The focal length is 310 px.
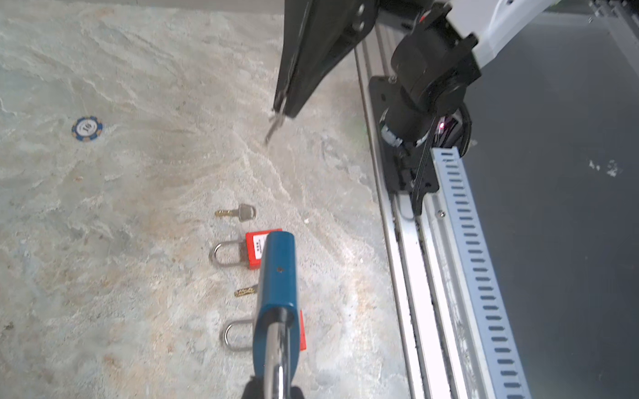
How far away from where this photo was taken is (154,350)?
293 mm

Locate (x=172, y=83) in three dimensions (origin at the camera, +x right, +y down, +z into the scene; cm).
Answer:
(-23.2, -17.0, 45.6)

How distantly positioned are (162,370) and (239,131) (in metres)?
0.305

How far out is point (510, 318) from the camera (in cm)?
40.2

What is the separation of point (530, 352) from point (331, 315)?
0.759ft

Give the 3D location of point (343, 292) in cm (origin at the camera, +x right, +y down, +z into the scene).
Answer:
(2.5, 10.6, 37.1)

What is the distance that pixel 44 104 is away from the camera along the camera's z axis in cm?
39.2

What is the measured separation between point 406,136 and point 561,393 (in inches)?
12.87

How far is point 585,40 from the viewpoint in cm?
69.5

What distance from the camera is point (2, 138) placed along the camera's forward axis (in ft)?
1.164

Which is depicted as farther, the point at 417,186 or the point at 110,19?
the point at 110,19

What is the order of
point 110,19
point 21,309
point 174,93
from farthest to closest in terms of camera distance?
point 110,19
point 174,93
point 21,309

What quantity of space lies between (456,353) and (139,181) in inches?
17.04

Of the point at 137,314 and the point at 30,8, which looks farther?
the point at 30,8

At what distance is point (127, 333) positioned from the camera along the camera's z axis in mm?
294

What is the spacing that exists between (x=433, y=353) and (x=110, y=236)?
0.402m

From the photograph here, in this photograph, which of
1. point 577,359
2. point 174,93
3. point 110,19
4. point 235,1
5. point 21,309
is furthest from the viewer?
point 235,1

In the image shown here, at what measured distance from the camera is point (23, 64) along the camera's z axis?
0.413 meters

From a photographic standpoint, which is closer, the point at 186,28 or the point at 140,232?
the point at 140,232

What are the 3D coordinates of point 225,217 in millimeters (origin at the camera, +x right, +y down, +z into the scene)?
(-123, 23, 378)

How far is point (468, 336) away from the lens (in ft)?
1.245

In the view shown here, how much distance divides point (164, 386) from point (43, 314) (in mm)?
155

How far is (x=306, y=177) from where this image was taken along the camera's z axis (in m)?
0.432
